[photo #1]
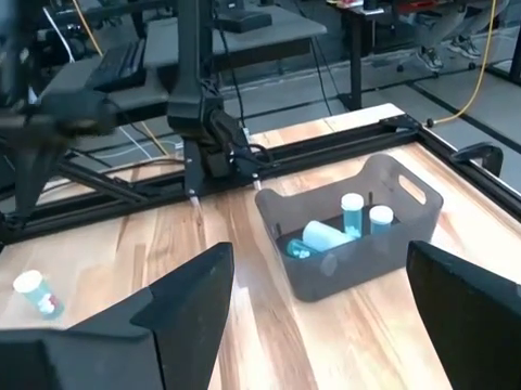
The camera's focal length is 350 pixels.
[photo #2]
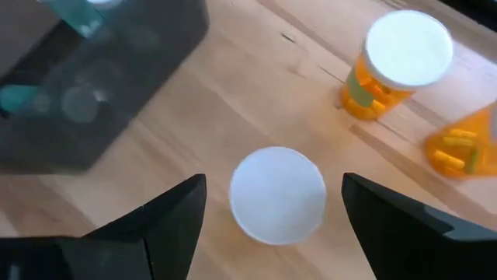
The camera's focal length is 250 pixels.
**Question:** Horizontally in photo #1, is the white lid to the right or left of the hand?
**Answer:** right

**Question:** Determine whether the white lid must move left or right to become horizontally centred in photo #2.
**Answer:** left

